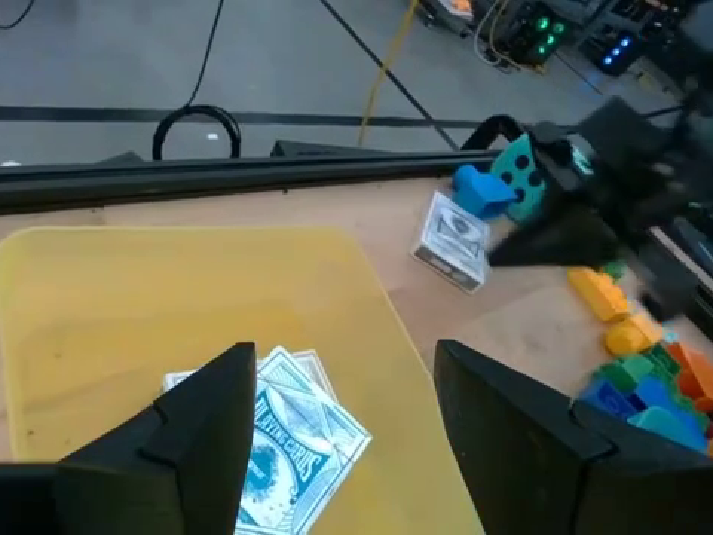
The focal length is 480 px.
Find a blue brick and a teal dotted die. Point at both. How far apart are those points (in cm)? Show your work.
Blue brick: at (477, 187), depth ~ 48.9 cm
Teal dotted die: at (514, 164), depth ~ 52.9 cm
Difference in the image plane ~ 6.5 cm
Depth difference = 52.9 - 48.9 = 4.0 cm
Straight-line distance = sqrt(difference in the image plane**2 + depth difference**2) = sqrt(6.5**2 + 4.0**2) = 7.6 cm
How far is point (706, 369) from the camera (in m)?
0.45
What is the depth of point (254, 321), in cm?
30.4
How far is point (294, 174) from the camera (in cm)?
39.8
